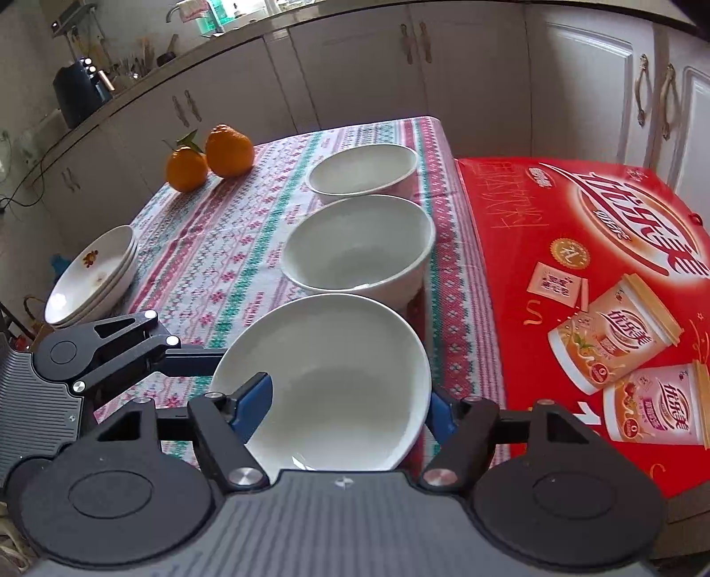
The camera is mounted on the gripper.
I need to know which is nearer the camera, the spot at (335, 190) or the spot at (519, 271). The spot at (519, 271).
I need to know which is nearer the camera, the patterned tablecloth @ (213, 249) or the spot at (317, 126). The patterned tablecloth @ (213, 249).
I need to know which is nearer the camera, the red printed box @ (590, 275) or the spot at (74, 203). The red printed box @ (590, 275).
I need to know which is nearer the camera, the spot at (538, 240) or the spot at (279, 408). The spot at (279, 408).
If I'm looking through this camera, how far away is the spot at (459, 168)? 37.2 centimeters.
